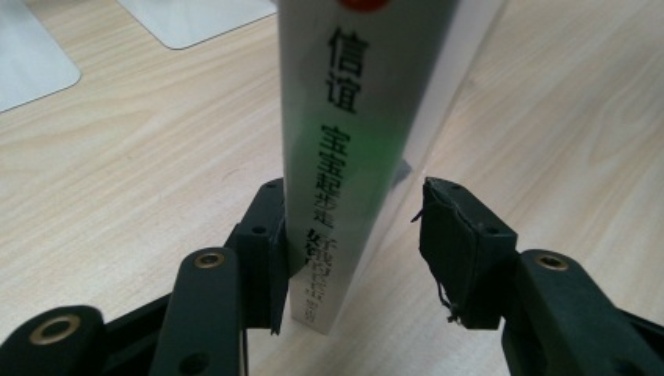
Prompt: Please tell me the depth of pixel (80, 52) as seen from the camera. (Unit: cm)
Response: 19.5 centimeters

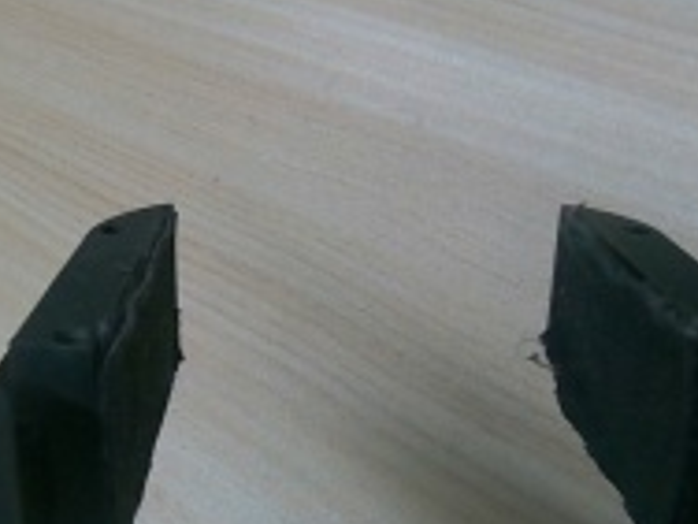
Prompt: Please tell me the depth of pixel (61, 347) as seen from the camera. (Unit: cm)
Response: 6.9 centimeters

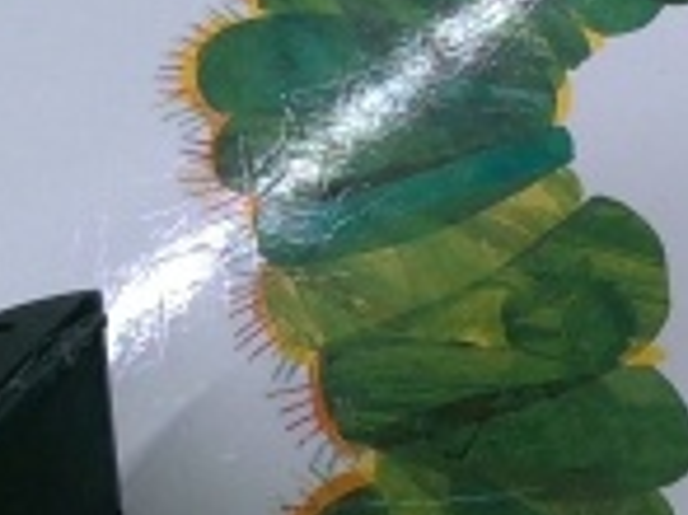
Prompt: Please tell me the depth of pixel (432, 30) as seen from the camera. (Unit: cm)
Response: 12.2 centimeters

